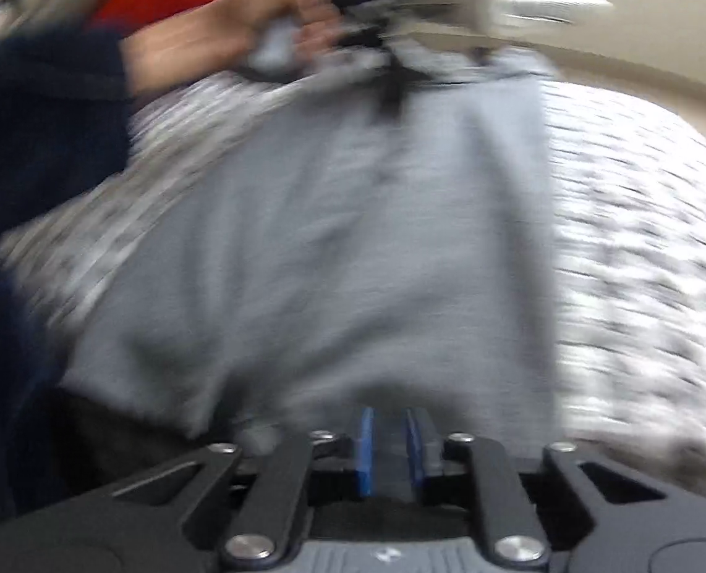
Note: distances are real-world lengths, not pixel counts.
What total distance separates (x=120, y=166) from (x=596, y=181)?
338mm

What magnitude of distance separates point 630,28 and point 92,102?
7.873ft

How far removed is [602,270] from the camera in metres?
0.229

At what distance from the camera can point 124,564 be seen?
4.7 centimetres

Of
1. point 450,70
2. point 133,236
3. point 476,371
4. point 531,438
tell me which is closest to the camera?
point 531,438

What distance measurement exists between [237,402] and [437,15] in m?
0.982

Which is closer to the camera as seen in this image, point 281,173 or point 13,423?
point 13,423

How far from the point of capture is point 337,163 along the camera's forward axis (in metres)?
0.339

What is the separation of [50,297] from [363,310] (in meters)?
0.217

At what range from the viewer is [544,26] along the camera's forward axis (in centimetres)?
87.2

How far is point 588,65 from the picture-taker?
193.0cm

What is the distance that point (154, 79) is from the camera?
0.282 m

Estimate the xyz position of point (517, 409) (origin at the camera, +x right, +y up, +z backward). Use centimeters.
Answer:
(6.4, -4.8, -16.8)

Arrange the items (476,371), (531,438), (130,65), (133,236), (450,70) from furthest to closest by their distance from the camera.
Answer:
(450,70) > (133,236) > (130,65) > (476,371) > (531,438)

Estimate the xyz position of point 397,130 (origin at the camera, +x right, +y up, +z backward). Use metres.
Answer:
(0.036, 0.131, -0.369)

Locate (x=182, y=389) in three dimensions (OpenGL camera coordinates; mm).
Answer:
(-82, -48, -206)

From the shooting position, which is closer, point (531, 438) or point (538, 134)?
point (531, 438)

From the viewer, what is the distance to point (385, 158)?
0.333 m

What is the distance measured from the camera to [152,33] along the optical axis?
0.286 m

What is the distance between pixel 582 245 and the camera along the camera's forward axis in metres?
0.245

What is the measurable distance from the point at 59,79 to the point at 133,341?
0.167m

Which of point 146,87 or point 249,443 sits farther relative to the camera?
point 146,87

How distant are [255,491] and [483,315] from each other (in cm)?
15.7
